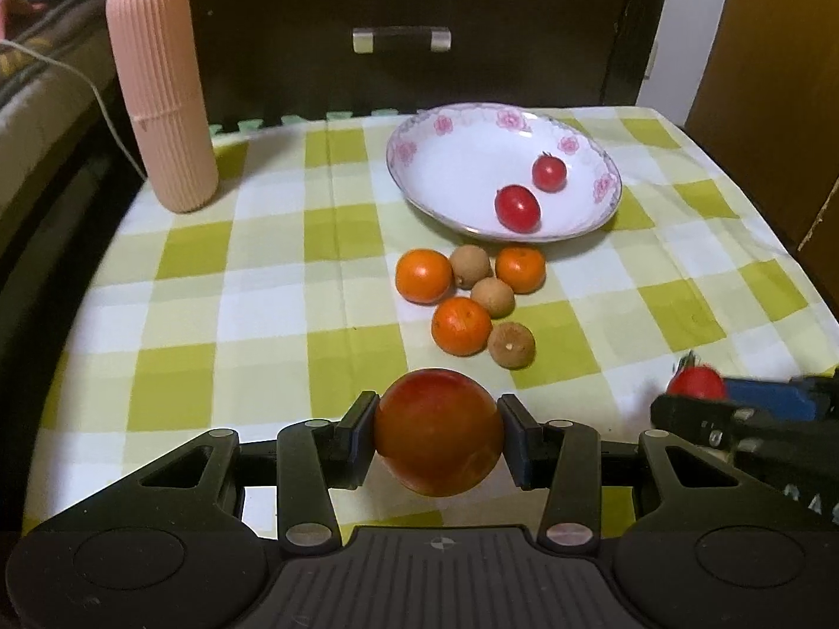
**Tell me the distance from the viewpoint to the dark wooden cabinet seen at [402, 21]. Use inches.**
Its depth is about 13.4 inches.

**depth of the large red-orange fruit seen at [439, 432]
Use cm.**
Depth: 11.8 centimeters.

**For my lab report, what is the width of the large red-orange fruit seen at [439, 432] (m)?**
Maybe 0.037 meters.

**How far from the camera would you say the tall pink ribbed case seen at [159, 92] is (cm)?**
Depth: 21.8 centimeters.

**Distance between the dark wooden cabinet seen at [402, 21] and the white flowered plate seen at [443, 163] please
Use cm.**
roughly 14.7 centimeters

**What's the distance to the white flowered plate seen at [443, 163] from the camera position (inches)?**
It's about 13.5 inches away.

